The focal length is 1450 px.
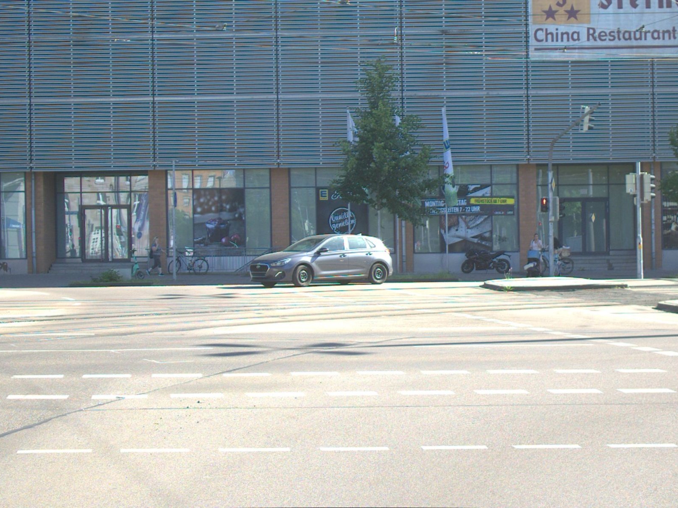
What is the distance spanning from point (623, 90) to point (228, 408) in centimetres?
5185

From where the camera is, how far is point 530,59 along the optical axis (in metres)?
62.0

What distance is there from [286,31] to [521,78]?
33.6 ft

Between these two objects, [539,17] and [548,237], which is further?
[539,17]

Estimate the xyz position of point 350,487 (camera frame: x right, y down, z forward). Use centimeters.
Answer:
(7, 141, 884)

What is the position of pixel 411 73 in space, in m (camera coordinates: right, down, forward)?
(2.70, -6.68, 53.92)

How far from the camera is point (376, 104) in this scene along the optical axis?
204 ft

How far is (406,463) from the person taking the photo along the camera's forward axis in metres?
9.72

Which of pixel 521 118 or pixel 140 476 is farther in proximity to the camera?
pixel 521 118

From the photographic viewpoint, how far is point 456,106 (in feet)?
204

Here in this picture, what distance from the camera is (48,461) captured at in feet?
32.0

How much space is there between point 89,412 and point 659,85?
52.8m

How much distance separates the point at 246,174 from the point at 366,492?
180 feet

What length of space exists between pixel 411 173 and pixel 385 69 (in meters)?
10.2

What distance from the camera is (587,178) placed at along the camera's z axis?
212 ft

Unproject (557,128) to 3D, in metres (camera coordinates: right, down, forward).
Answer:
(9.33, -5.36, 61.98)

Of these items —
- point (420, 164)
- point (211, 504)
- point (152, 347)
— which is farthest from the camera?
point (420, 164)

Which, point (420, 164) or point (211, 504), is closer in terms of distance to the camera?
point (211, 504)

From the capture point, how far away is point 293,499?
836 centimetres

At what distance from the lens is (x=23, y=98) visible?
6304cm

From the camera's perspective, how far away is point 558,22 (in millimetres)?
61904

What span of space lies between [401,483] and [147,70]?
5523cm

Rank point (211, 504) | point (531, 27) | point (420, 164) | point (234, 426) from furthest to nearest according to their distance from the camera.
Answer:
point (531, 27), point (420, 164), point (234, 426), point (211, 504)
